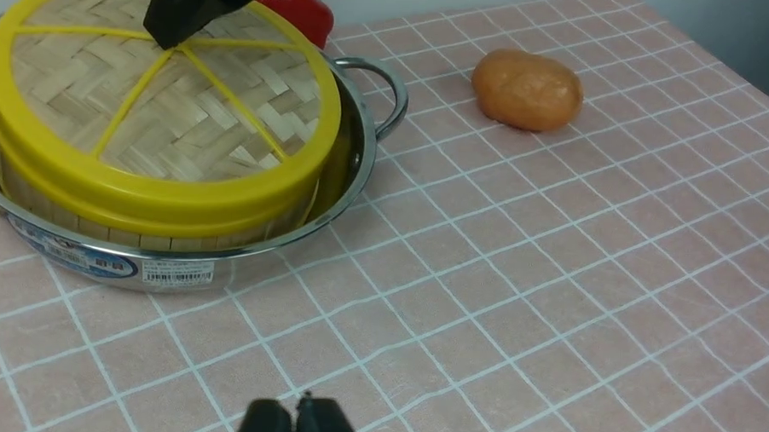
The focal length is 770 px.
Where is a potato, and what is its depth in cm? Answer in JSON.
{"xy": [527, 88], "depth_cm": 64.0}
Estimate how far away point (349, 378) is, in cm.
46.6
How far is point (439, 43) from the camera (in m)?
0.76
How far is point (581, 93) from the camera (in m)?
0.65
